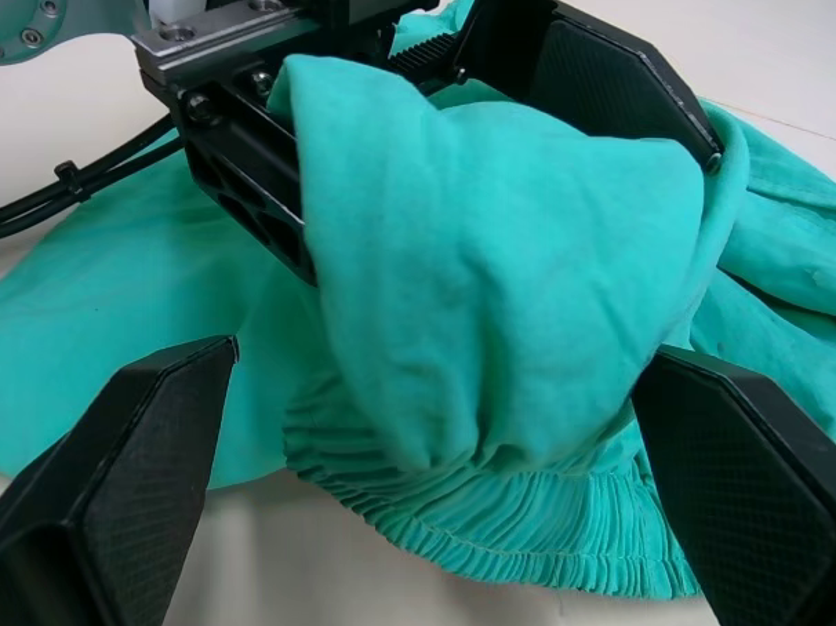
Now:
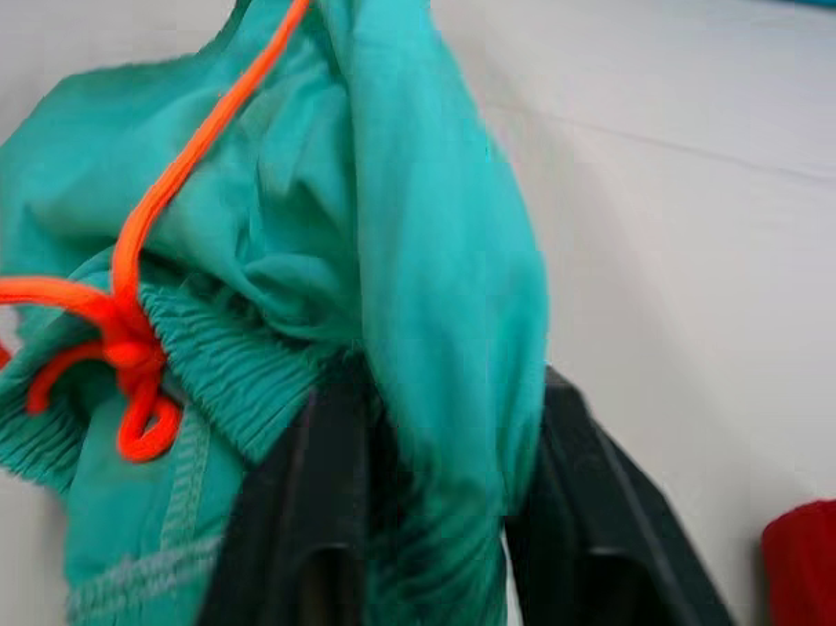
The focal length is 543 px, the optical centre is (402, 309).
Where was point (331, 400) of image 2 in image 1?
on the gripper
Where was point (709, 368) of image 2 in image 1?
out of view
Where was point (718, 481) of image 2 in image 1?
out of view
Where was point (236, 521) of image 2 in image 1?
on the gripper
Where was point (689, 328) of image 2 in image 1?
out of view
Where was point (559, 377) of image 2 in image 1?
on the gripper
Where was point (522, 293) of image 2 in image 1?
moved
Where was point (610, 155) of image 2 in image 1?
out of view
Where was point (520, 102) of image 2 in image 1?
[764, 106]
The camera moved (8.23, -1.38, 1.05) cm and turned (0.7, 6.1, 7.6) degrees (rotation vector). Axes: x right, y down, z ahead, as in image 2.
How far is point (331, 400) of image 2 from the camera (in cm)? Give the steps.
Same point in image 1: it moves with the camera, so can't triangulate
Depth by eye ≈ 6.7 cm
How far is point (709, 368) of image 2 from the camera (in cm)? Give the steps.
Same point in image 1: out of view, so can't triangulate
Depth by eye ≈ 16.7 cm
